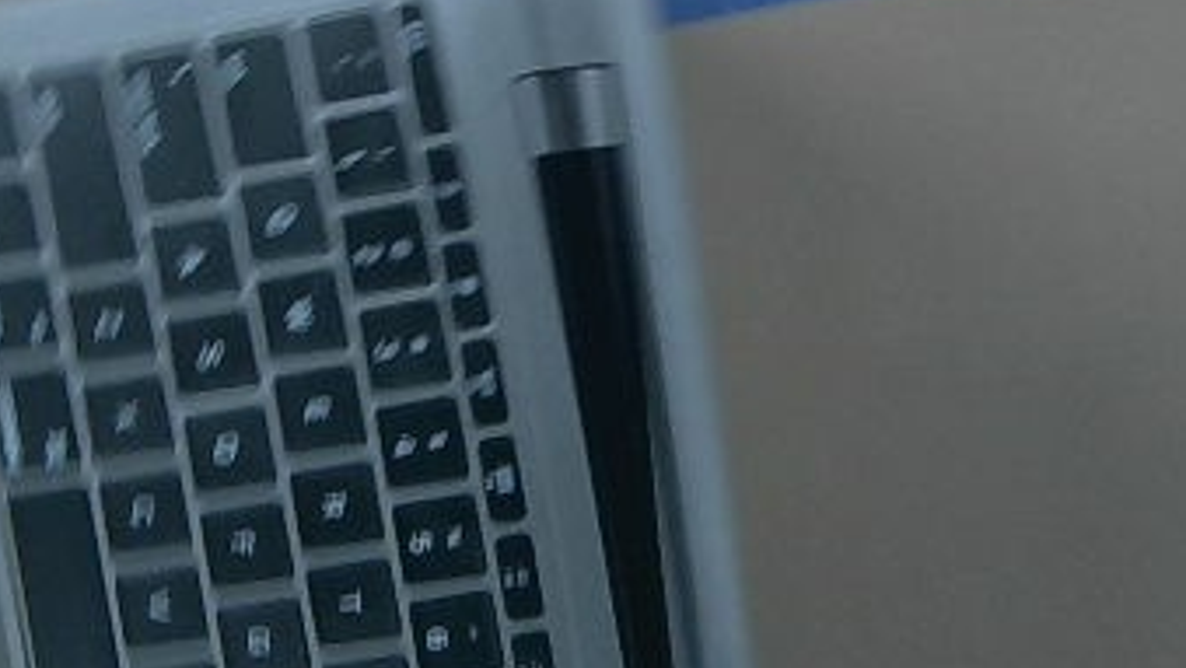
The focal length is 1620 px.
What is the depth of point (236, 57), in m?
0.31
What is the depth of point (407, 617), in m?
0.31
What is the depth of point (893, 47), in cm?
31.6
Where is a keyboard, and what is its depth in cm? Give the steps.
Location: (232, 299)
Edge pixels: (22, 587), (526, 499)
Size in pixels = √((526 − 22)² + (587 − 499)²) = 512 px
Physical size ≈ 9.8 cm
Depth = focal length × physical size ÷ size in pixels = 1620 × 9.8 ÷ 512 = 31.0 cm
